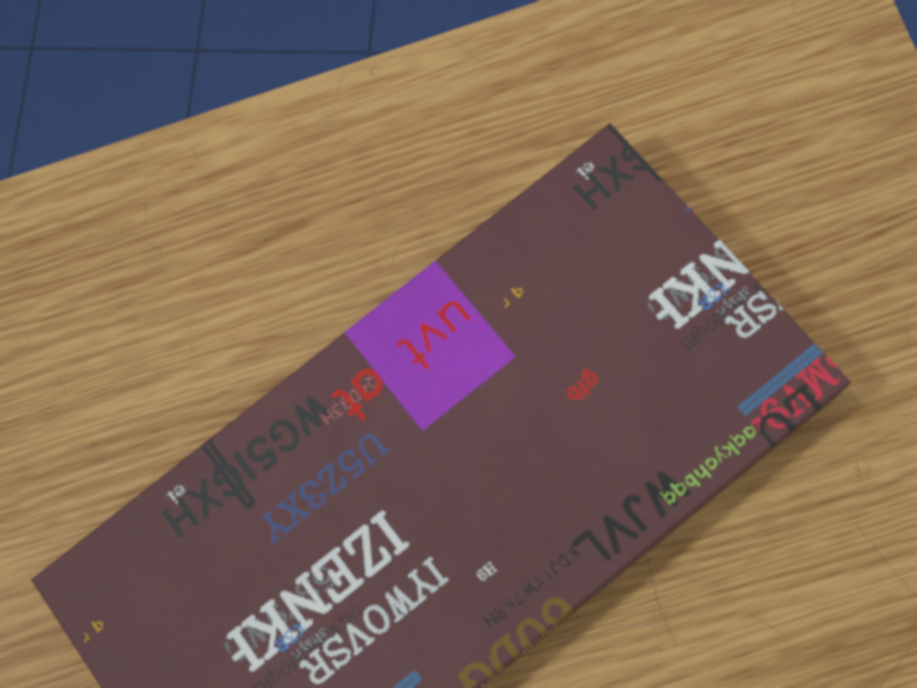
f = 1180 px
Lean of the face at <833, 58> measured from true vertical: 90°
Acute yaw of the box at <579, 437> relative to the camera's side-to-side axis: 38°
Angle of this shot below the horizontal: 74°
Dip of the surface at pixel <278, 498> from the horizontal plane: 0°
